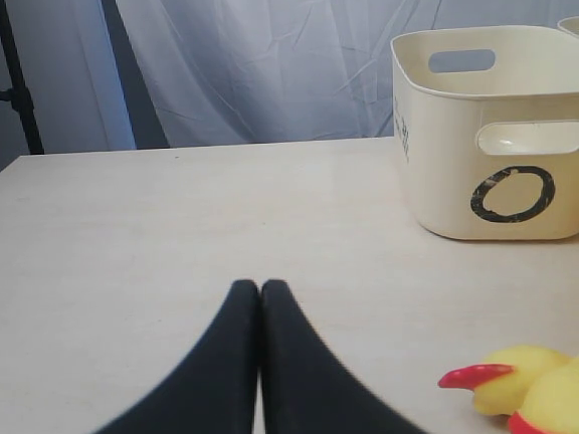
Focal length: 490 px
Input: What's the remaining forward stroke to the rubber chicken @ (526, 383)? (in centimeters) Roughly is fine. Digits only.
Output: 11
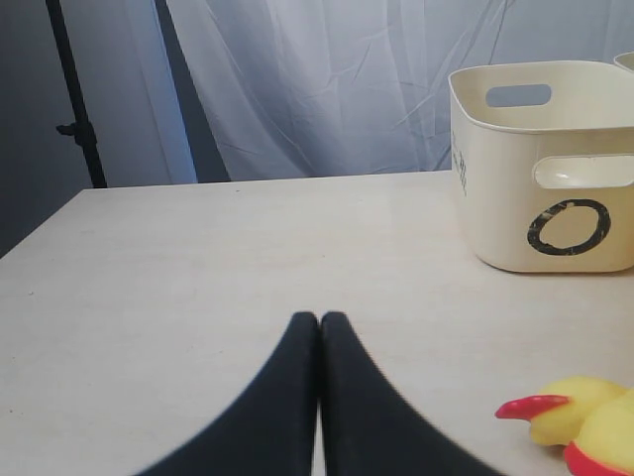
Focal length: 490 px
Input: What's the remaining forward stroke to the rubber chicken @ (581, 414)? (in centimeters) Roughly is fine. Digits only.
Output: 11
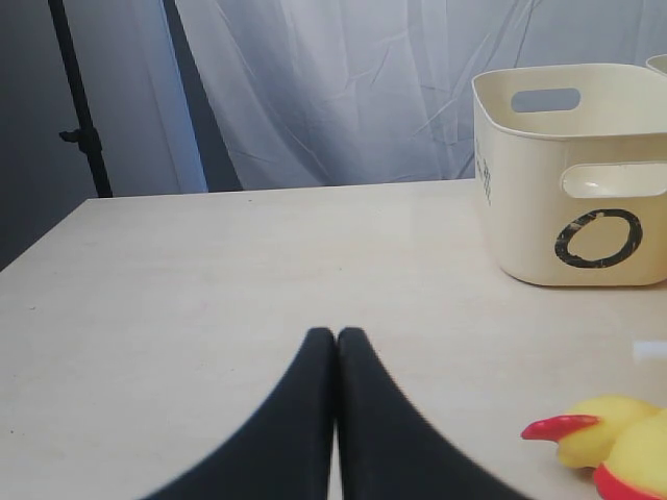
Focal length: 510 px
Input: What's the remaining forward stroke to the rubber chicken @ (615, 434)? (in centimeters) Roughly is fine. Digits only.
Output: 11
